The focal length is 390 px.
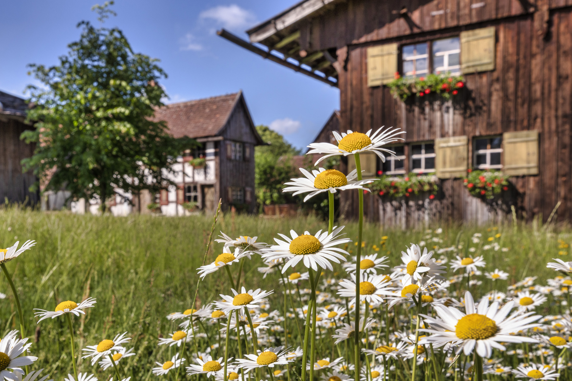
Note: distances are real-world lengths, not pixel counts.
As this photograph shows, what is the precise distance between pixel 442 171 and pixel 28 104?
1794cm

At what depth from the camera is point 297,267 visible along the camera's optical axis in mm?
4082

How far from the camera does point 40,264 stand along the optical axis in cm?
359

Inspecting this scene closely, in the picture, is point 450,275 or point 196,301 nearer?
point 196,301

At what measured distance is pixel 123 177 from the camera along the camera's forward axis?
1438cm

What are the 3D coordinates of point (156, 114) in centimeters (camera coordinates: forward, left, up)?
(2498, 824, 486)

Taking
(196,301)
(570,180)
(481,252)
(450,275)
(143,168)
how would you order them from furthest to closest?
(143,168) → (570,180) → (481,252) → (450,275) → (196,301)

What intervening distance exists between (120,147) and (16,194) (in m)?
6.23

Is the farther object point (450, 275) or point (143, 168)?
point (143, 168)

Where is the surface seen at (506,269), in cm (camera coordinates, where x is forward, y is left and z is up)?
(420, -236, -85)

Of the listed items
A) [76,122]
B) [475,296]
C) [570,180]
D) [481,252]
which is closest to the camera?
[475,296]

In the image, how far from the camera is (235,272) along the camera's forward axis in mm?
3947

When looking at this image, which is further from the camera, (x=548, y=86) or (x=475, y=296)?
(x=548, y=86)

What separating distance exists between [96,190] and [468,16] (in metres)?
12.6

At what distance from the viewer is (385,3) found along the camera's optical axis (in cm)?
992

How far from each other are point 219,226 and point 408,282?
4.19 metres

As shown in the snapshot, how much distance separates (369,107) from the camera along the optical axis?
10141 mm

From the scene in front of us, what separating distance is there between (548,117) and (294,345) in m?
9.02

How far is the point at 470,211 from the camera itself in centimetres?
923

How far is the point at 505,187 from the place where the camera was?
8.73m

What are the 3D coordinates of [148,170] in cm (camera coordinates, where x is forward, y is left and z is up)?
(1574, 550, 82)

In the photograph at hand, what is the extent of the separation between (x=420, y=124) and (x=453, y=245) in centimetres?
520

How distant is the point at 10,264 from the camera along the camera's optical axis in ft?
11.6
